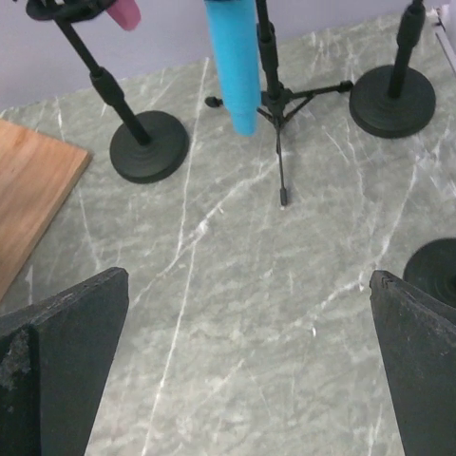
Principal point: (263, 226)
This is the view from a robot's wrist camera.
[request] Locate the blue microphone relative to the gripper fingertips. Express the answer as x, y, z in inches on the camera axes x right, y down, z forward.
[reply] -0.4, -5.0, 6.5
